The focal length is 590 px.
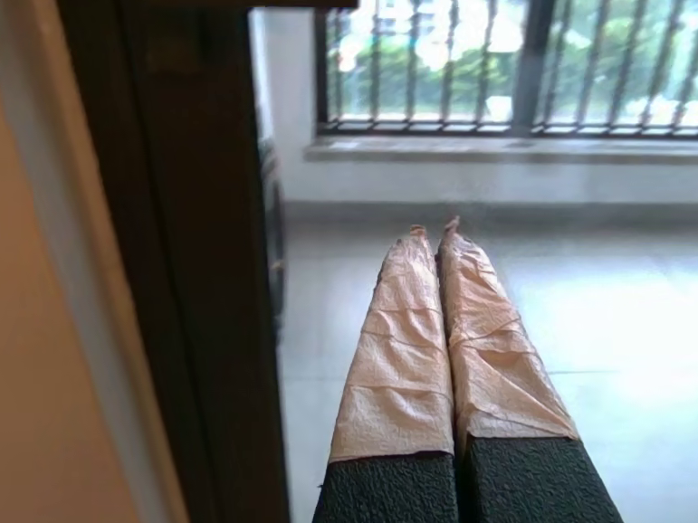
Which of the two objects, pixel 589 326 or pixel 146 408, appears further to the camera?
pixel 589 326

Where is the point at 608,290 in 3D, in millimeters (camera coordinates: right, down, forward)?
(868, 98, 1923)

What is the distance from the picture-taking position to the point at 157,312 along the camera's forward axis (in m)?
0.51

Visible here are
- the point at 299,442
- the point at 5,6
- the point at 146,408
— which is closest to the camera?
the point at 5,6

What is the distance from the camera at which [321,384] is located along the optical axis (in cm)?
159.4

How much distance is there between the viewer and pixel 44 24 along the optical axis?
0.38 m

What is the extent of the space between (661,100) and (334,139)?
1.26m

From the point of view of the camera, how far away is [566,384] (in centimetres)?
157.7

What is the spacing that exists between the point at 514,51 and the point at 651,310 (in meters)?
1.04

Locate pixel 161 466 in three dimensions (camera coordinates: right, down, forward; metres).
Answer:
(-0.191, 0.210, 0.607)

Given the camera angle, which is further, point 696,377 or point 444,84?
point 444,84

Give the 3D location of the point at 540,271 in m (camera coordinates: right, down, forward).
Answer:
(0.669, 0.034, 2.025)

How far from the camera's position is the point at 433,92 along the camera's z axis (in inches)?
88.59

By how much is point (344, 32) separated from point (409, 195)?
63.5 centimetres

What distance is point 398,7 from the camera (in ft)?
6.86

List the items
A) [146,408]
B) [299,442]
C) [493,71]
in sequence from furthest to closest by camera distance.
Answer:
[493,71] > [299,442] > [146,408]

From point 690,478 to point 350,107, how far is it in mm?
1670

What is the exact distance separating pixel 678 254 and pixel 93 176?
7.079 ft

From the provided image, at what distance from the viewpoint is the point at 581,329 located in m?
1.77

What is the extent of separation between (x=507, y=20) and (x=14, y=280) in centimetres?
206.4

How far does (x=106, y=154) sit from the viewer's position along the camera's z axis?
0.43m

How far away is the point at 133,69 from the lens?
412 millimetres

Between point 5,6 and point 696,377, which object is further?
point 696,377
